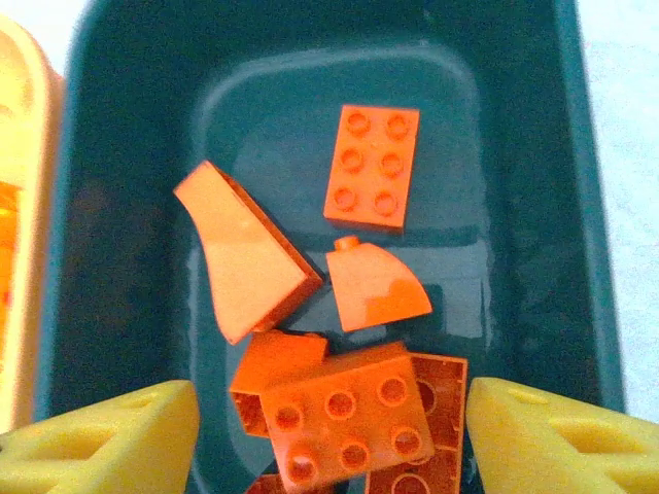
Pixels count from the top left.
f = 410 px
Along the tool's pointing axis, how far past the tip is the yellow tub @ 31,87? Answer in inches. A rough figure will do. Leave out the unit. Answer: 3
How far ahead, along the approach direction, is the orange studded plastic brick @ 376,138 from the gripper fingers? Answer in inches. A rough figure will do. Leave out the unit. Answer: 4
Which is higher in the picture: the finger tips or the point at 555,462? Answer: The finger tips
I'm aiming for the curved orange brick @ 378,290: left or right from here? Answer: right
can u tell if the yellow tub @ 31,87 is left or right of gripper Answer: left
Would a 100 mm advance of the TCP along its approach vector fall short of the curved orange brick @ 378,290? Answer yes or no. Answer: No
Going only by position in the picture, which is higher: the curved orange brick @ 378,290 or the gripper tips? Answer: The curved orange brick @ 378,290
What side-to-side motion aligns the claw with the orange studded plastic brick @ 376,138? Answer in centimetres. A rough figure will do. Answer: right: 2
